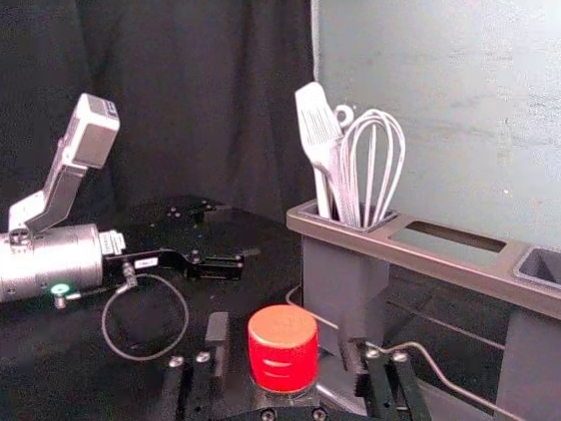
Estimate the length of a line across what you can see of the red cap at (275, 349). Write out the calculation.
Physical size ≈ 2.7 cm
Edges: (249, 349), (316, 349)
Apparent size = 316 - 249 = 67 px
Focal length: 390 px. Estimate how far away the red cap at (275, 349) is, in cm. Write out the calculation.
Depth = focal length * physical size / apparent size = 390 * 2.7 / 67 = 15.7 cm
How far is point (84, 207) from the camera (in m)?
0.76
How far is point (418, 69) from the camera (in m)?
0.77
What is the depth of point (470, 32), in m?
0.69
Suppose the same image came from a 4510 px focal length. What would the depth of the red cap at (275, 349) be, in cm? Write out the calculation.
Depth = focal length * physical size / apparent size = 4510 * 2.7 / 67 = 181.7 cm
